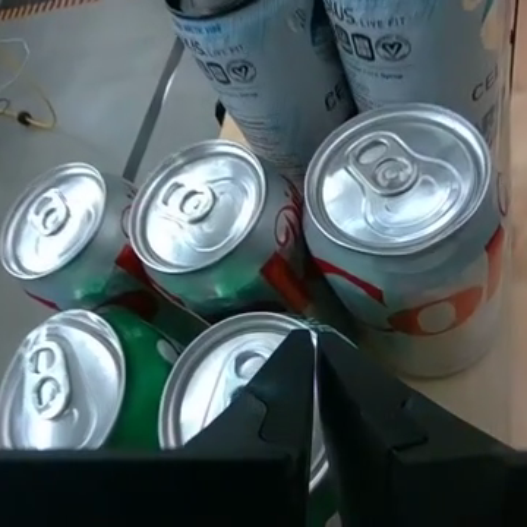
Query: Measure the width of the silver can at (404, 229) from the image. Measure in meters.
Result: 0.055 m
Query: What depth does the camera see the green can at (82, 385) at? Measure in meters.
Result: 0.144 m
